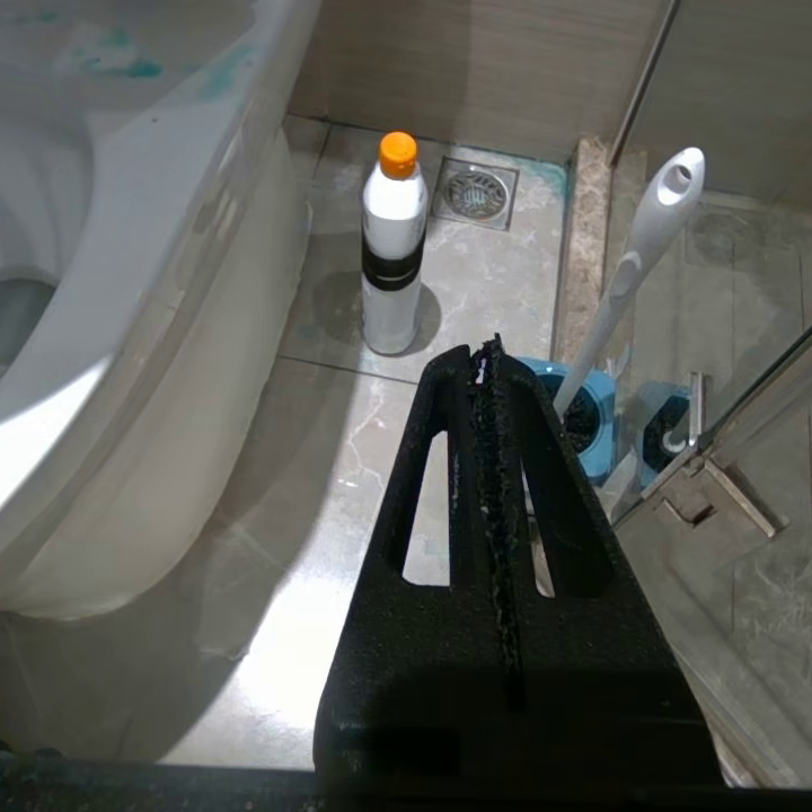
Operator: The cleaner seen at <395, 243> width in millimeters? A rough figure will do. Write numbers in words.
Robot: fifty-seven millimetres
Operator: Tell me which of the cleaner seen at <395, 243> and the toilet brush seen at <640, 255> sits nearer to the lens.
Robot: the toilet brush
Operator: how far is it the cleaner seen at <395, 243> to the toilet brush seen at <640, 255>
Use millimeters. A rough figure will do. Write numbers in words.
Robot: two hundred eighty millimetres
